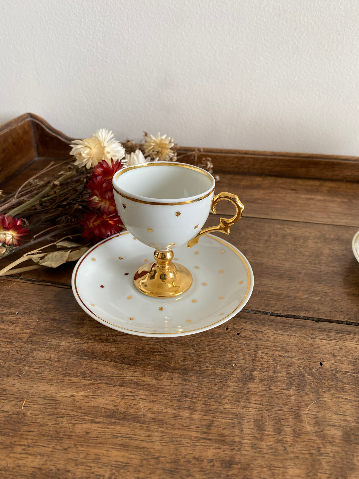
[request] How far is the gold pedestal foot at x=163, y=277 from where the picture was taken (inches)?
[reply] 13.1
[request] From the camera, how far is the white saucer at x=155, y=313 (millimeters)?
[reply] 305
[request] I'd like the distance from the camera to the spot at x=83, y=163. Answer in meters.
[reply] 0.400
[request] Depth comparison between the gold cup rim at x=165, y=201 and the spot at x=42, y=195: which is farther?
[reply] spot at x=42, y=195
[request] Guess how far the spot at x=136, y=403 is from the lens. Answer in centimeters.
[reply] 25.4
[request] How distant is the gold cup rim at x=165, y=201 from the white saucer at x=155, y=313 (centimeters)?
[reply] 7.6
